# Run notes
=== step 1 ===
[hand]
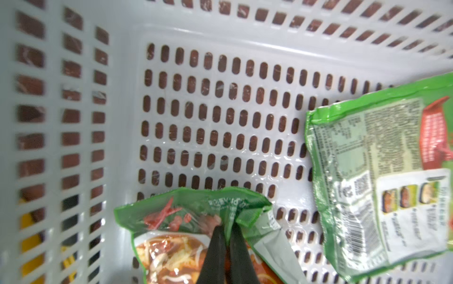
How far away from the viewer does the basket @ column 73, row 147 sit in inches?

It's 3.2 in away.

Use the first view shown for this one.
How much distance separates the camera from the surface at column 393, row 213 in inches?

Roughly 4.7 in.

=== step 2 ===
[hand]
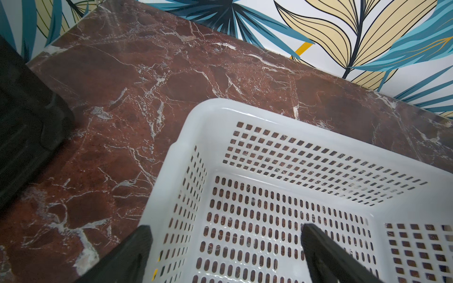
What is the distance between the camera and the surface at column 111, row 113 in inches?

9.6 in, roughly.

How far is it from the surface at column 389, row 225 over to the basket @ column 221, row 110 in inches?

My estimate is 12.0 in.

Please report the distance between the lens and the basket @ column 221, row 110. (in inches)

I'd say 6.3 in.

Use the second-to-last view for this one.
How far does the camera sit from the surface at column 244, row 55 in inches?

4.2 in from the camera.

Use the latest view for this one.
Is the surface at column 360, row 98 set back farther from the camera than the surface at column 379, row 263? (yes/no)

Yes.

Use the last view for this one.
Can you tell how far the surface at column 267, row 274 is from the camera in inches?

7.7 in from the camera.

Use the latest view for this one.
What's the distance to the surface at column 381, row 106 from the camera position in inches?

15.8 in, roughly.

